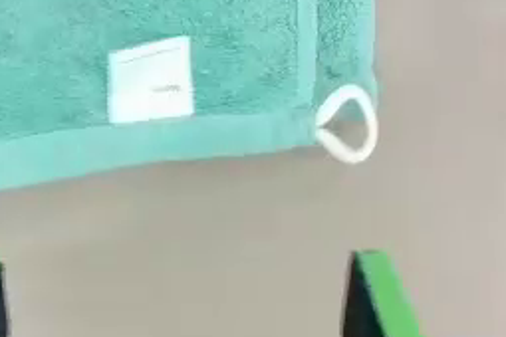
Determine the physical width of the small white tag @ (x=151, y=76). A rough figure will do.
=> 0.03 m
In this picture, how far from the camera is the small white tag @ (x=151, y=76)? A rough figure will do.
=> 0.28 m
